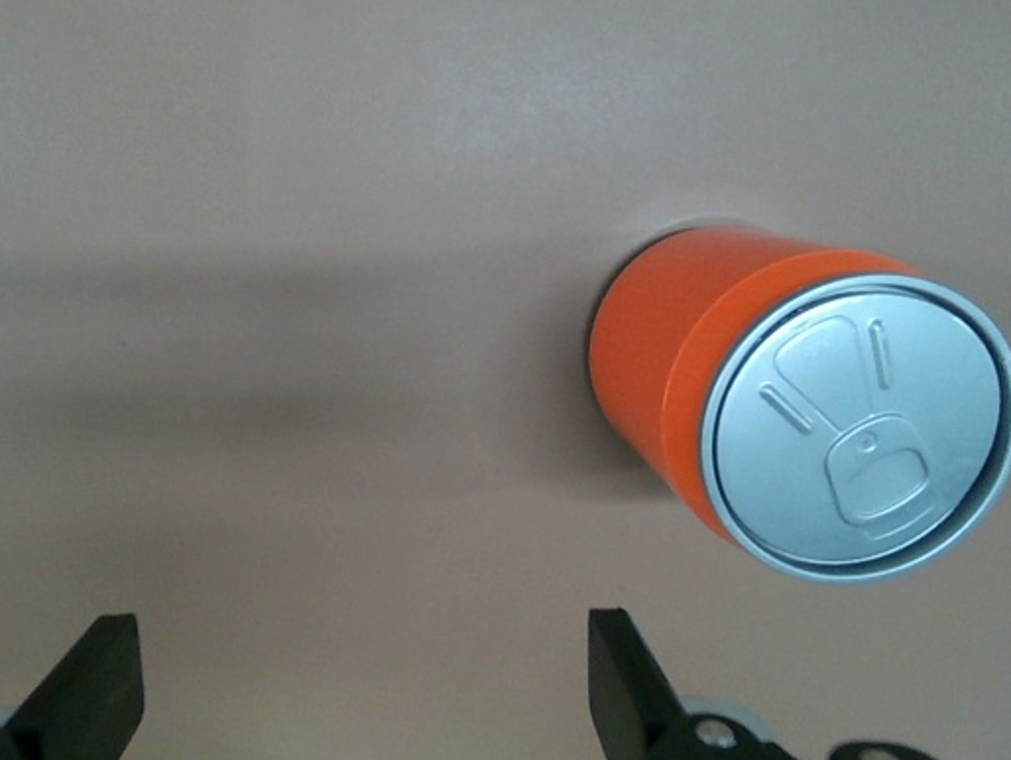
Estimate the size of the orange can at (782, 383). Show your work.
Actual size ≈ 25.0 cm
Opposite edges: (611, 287), (993, 501)
Apparent size = √((993 - 611)² + (501 - 287)²) = 438 px
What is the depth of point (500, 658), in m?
0.638
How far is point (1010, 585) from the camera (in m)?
0.629
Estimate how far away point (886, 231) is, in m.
0.560
